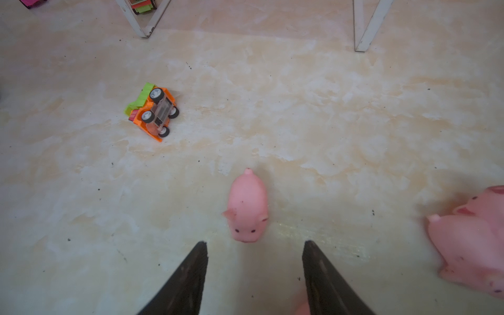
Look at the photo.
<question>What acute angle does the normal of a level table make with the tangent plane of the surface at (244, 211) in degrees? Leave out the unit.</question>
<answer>88</answer>
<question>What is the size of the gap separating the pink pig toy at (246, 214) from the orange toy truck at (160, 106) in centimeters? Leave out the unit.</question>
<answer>8.9</answer>
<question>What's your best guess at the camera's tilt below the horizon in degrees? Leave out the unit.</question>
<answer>68</answer>
